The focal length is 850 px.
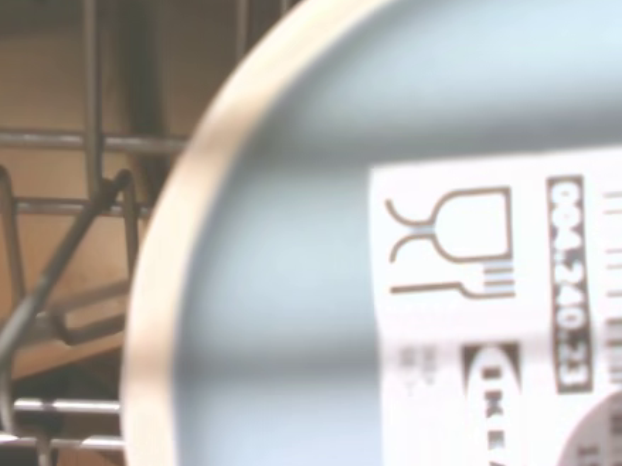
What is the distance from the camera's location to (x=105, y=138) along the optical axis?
0.184 meters

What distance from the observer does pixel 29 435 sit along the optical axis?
245mm

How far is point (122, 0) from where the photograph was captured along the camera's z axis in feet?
0.707

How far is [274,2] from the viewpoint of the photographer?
0.187 meters

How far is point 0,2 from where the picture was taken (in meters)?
0.225
